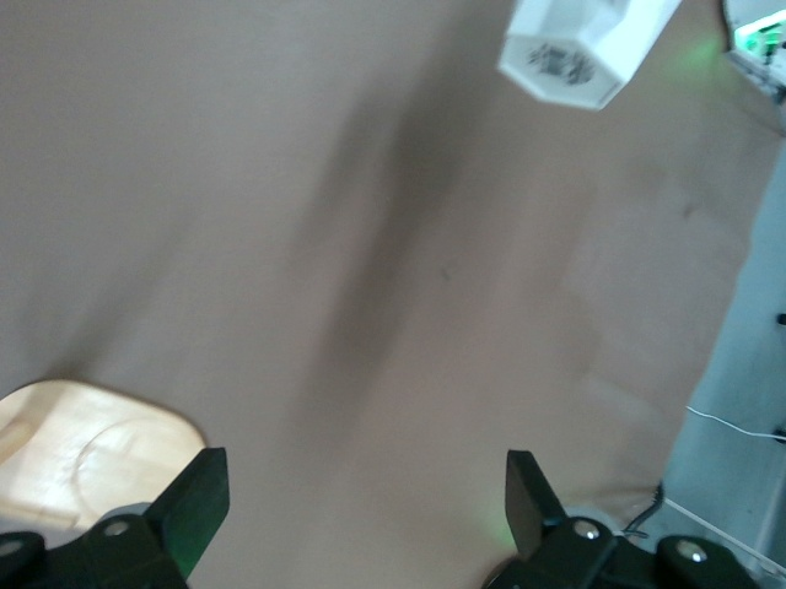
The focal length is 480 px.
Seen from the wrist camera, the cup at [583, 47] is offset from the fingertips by 5.5 inches right.
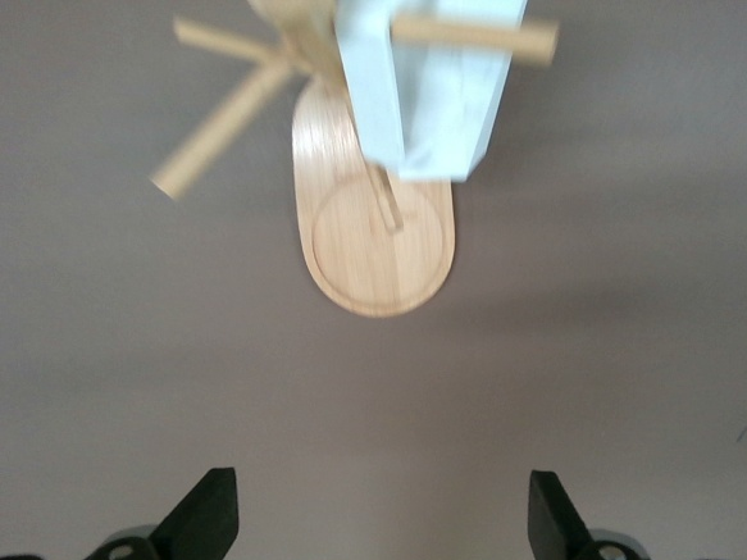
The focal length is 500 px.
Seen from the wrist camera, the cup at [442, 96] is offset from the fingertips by 0.9 inches right.
